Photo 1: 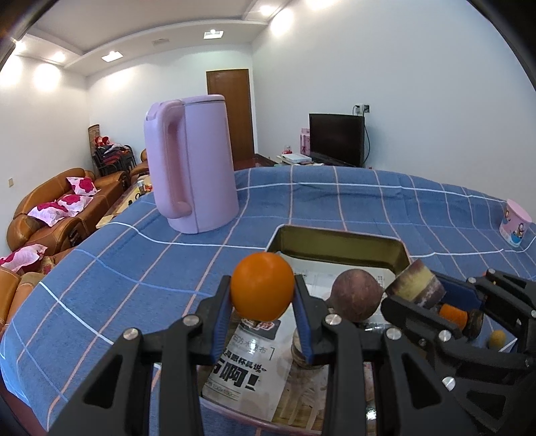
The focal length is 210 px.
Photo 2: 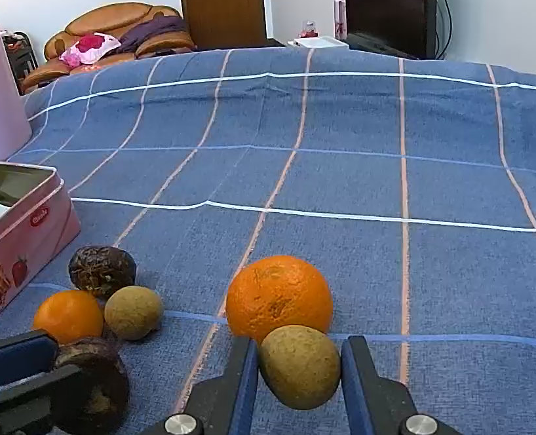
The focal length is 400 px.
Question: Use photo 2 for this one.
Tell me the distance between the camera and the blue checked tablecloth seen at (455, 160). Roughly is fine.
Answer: It's about 0.30 m away.

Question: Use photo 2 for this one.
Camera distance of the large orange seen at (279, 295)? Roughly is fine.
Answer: The depth is 0.16 m.

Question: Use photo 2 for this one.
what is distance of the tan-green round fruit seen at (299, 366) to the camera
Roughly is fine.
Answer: Approximately 0.11 m.

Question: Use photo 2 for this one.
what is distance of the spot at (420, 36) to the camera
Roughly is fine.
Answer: It's about 1.41 m away.

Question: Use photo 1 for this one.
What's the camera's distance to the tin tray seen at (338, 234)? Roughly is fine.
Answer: 0.22 m.

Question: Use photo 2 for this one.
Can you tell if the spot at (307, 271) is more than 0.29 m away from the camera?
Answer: no

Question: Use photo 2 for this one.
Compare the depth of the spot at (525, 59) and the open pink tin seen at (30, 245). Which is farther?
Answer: Probably the spot at (525, 59).

